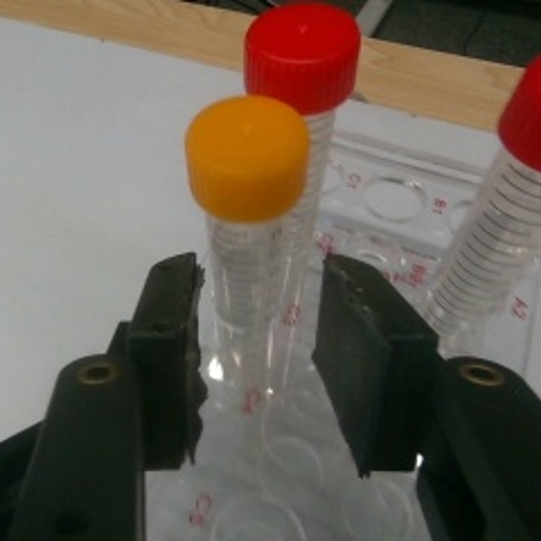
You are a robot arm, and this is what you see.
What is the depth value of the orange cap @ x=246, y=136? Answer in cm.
Looks like 7.9 cm.
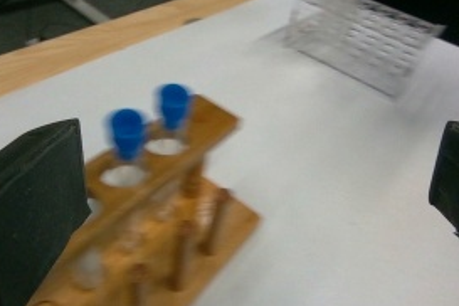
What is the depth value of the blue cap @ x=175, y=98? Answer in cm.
Looks like 17.0 cm.
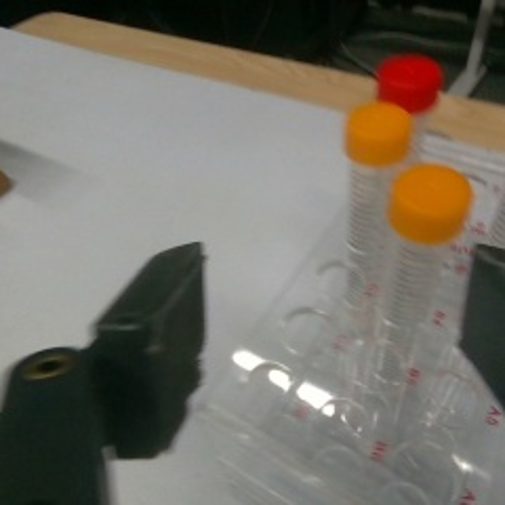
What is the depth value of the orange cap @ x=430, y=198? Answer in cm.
Looks like 11.4 cm.
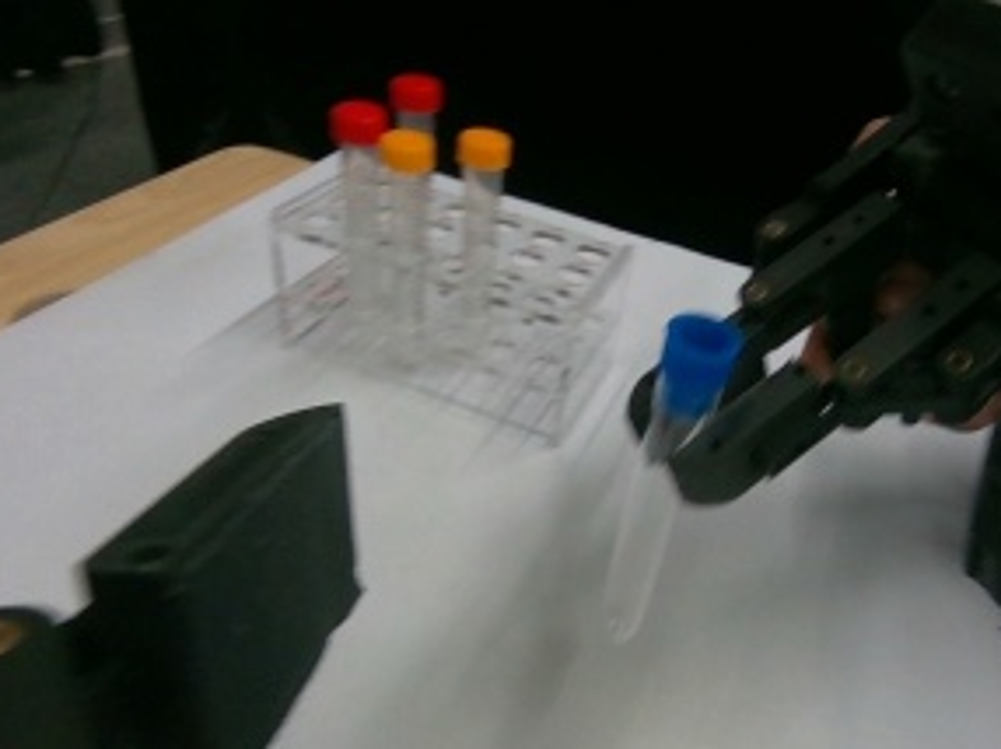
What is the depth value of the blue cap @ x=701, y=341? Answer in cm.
Looks like 17.0 cm.
